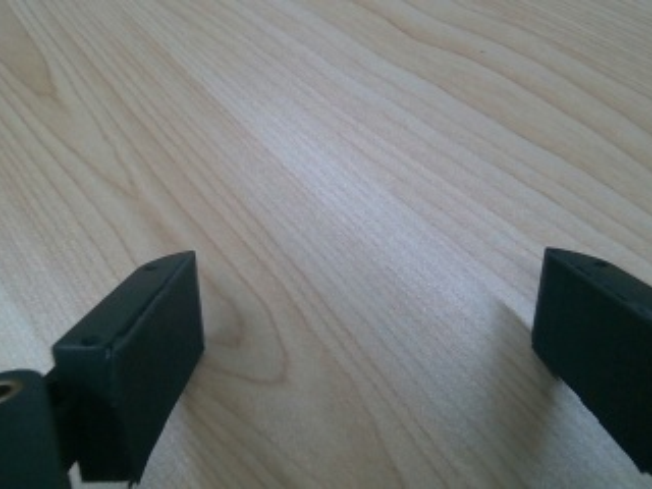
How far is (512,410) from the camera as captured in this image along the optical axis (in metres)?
0.094

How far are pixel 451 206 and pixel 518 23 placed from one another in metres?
0.087

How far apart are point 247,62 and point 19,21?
0.292ft

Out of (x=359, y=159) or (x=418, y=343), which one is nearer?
(x=418, y=343)

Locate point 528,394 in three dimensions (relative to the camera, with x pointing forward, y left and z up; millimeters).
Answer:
(96, -44, -33)

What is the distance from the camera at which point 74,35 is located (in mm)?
156

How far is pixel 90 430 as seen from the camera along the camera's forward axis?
6.2 cm

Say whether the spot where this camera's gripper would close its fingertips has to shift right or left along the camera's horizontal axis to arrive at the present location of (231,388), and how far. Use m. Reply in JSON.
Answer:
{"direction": "left", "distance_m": 0.030}

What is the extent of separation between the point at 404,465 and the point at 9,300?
0.326ft

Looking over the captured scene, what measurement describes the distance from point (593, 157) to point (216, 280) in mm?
112

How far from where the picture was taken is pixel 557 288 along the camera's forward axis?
8.1 cm

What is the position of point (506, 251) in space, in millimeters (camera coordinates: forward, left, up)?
(113, -46, -2)

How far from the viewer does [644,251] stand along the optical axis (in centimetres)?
11.3

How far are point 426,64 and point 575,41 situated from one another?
55 millimetres

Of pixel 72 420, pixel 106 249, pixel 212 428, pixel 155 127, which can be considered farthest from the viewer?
pixel 155 127

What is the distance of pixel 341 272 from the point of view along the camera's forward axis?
0.110 m

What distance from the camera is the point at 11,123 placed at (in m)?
0.135

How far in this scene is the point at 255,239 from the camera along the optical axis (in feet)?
0.377

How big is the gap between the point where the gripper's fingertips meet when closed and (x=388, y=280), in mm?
7

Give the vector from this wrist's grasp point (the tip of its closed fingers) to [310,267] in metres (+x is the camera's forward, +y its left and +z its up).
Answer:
(-0.002, 0.013, 0.003)

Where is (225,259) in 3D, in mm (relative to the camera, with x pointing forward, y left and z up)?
(112, 25, -4)

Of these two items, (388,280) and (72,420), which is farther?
(388,280)

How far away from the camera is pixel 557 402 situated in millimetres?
95

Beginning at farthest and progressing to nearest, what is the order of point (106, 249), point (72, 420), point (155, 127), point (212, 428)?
point (155, 127)
point (106, 249)
point (212, 428)
point (72, 420)

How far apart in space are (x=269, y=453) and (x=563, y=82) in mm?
141

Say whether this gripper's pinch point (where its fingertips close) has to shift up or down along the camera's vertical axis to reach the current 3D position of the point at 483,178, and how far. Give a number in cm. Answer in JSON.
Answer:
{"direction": "up", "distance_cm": 2.7}

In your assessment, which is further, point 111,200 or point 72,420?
point 111,200
